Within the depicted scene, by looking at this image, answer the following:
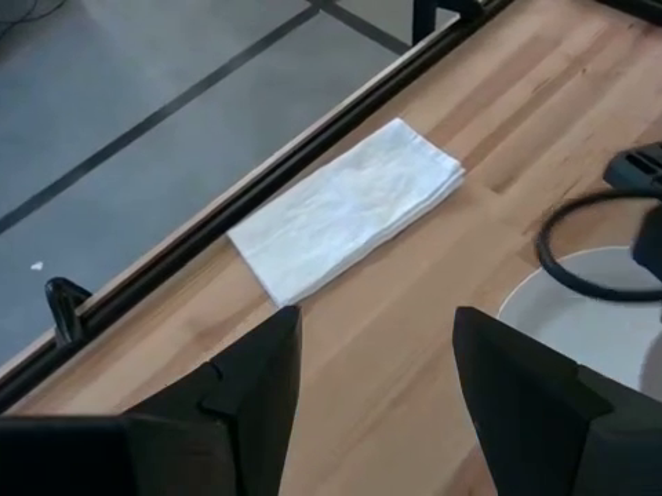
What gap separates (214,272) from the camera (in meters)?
0.47

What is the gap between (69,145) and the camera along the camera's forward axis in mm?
1888

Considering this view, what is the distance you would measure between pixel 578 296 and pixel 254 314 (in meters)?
0.30

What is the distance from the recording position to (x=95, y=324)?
448 mm

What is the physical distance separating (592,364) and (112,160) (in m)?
1.86

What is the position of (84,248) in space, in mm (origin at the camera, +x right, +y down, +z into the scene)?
(-872, 3, 1605)

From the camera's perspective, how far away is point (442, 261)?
436mm

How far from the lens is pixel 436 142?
0.51 metres

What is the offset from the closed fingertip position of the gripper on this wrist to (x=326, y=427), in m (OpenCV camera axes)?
(-0.018, 0.133, 0.269)

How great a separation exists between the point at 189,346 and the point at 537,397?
40.7 cm

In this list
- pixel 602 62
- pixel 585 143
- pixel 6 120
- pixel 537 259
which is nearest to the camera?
pixel 537 259

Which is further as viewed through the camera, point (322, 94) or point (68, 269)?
point (322, 94)

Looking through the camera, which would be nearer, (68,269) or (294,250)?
(294,250)

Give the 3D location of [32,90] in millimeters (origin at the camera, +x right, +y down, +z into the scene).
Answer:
(-1385, -733, 2109)

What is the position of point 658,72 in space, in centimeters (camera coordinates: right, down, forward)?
(38.8, -20.8, 51.1)

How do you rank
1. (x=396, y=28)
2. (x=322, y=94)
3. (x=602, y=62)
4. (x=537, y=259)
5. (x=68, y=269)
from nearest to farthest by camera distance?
(x=537, y=259) < (x=602, y=62) < (x=68, y=269) < (x=322, y=94) < (x=396, y=28)

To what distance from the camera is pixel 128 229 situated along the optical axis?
1615 mm

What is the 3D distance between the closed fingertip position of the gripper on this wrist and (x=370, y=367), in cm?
30.1

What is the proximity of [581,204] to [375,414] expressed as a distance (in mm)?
284

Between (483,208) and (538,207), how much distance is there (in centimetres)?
5.5

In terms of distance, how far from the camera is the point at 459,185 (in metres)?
0.47

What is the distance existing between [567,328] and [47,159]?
206.6 centimetres

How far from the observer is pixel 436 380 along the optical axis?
382 mm

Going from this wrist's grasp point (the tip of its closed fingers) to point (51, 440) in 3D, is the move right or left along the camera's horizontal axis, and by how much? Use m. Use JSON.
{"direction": "left", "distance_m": 0.036}

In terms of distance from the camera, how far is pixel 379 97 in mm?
539

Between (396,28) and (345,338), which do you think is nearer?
(345,338)

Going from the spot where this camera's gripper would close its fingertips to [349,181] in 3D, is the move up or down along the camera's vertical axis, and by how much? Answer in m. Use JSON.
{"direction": "up", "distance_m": 0.093}
